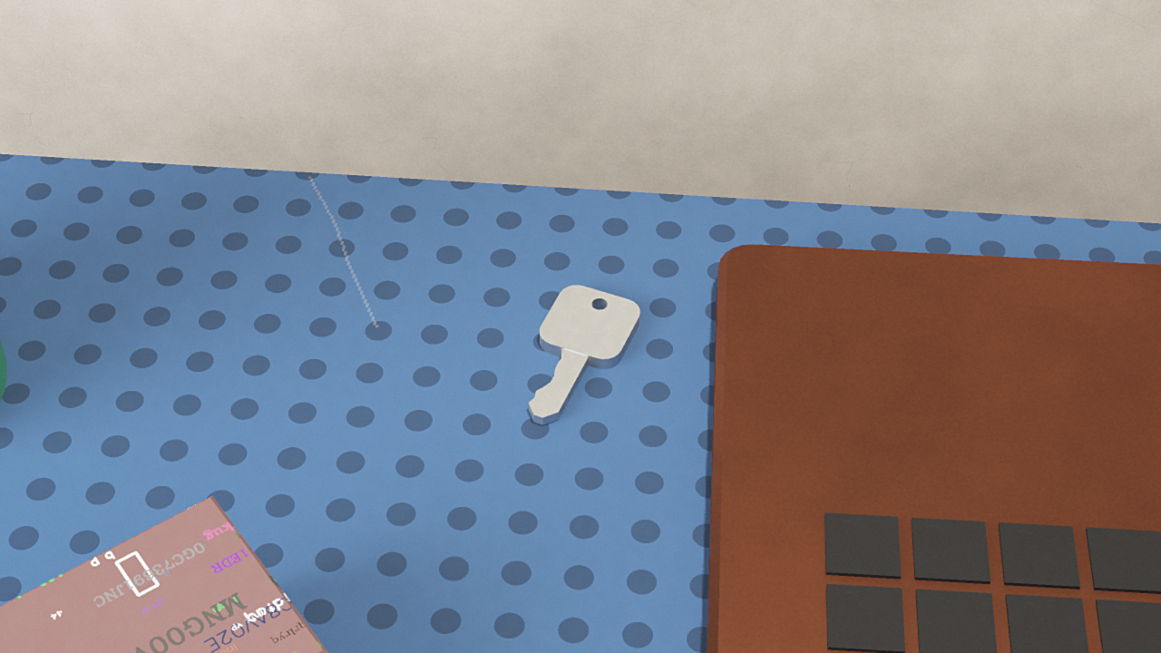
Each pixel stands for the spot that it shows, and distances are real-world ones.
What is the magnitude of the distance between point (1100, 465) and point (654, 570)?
0.10 meters

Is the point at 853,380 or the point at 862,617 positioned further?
the point at 853,380

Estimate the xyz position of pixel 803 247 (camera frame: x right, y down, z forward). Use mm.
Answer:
(56, -20, 481)

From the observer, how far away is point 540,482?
0.45 metres

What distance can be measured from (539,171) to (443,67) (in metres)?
0.06

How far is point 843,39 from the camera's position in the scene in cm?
64.8

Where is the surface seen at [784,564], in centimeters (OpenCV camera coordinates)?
(4.4, 5.1, 41.5)

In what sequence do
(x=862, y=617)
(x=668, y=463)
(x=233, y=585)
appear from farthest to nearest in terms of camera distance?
1. (x=668, y=463)
2. (x=862, y=617)
3. (x=233, y=585)

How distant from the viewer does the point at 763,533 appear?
0.42 meters

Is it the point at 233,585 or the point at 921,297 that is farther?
the point at 921,297

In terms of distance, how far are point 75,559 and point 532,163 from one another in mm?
308

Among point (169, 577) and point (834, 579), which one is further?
point (834, 579)

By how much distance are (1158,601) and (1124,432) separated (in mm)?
47

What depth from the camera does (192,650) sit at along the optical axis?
37.0 centimetres

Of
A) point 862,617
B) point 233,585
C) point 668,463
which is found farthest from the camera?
point 668,463

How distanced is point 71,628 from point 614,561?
0.12 m

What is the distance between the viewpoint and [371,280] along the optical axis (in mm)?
490

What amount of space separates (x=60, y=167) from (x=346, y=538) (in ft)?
0.50

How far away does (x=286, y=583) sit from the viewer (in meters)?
0.43

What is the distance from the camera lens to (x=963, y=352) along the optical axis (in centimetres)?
45.7

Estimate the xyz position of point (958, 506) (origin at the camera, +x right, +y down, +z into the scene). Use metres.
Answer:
(0.084, 0.040, 0.426)

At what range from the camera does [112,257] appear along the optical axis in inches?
19.50

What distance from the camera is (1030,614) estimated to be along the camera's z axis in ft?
1.33
